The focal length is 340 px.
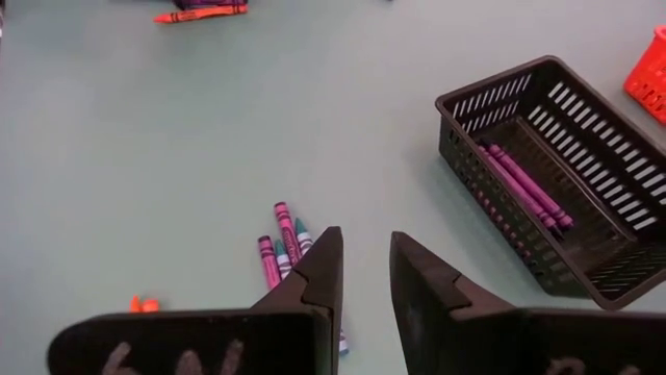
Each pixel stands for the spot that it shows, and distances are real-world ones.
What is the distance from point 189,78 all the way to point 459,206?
0.252m

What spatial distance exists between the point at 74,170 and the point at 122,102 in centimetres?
6.9

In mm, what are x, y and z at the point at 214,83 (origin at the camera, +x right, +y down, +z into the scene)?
(-108, -91, 295)

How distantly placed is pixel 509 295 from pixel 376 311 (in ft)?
0.280

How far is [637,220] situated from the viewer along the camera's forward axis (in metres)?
0.228

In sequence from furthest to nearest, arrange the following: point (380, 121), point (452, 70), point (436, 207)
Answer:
point (452, 70) → point (380, 121) → point (436, 207)

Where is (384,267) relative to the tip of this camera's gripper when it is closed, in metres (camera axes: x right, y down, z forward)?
(0.020, 0.034, 0.111)

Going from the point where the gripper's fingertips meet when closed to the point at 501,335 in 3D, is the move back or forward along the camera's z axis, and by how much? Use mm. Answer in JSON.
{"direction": "back", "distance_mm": 62}

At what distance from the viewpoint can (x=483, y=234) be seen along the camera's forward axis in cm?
23.2

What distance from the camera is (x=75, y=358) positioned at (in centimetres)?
3.6

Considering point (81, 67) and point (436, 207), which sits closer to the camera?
point (436, 207)

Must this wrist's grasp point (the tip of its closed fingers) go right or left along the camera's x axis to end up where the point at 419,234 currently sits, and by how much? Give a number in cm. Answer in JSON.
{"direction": "right", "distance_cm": 4.6}

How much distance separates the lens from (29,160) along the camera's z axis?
0.250 meters

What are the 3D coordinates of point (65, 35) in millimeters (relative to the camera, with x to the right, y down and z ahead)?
(-260, -144, 316)

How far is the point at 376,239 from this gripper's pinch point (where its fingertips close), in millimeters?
123

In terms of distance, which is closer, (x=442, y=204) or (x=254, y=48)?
(x=442, y=204)

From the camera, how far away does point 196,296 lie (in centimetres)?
20.7

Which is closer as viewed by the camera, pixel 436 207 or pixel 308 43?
pixel 436 207

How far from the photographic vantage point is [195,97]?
0.287m

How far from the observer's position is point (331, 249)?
3.48 inches

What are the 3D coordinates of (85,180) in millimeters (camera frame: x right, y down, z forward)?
(-185, -5, 244)

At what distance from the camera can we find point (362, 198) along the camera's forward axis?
0.245 m

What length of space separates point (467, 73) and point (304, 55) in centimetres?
15.3

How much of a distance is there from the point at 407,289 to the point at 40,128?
32.0cm

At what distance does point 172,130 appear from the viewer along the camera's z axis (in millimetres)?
269

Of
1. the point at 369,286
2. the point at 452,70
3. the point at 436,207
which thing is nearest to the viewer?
the point at 369,286

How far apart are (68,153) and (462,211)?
30.0cm
